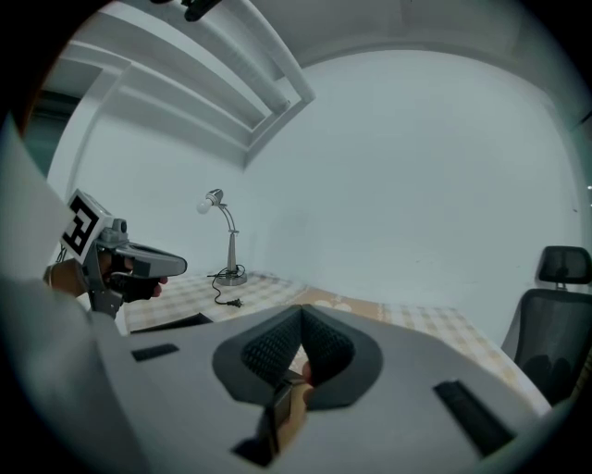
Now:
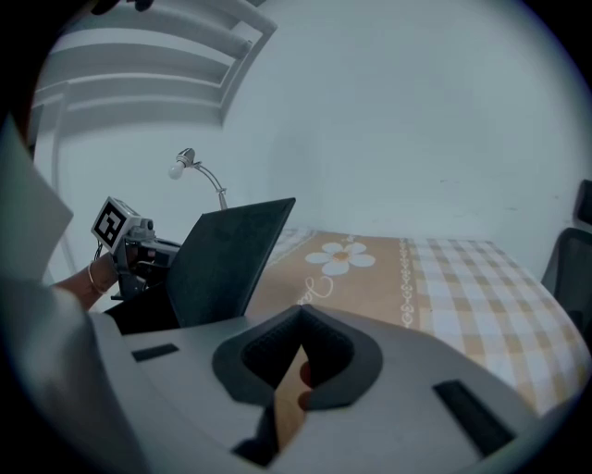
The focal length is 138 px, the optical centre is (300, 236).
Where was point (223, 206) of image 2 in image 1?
[231, 246]
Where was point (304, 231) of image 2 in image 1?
[299, 285]
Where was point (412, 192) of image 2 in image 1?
[392, 268]
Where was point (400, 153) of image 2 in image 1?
[388, 237]
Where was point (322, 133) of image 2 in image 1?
[330, 208]
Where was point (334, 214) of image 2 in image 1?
[327, 275]
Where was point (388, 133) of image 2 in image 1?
[381, 220]
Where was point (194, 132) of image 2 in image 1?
[220, 167]
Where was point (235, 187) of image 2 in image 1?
[241, 227]
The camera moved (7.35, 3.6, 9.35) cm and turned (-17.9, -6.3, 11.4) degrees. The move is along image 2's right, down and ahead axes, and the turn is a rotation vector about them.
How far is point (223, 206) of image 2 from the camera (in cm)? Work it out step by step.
In image 1: (231, 246)
Lens distortion: too large to triangulate
Depth by eye ≈ 55.8 cm
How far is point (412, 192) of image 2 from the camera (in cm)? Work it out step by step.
In image 1: (392, 268)
Lens distortion: too large to triangulate
Depth by eye ≈ 34.4 cm
